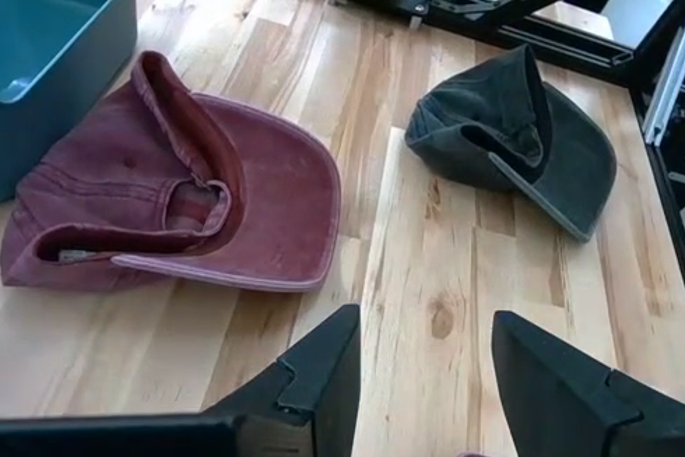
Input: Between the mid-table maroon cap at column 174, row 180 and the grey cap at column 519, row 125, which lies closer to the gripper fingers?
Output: mid-table maroon cap
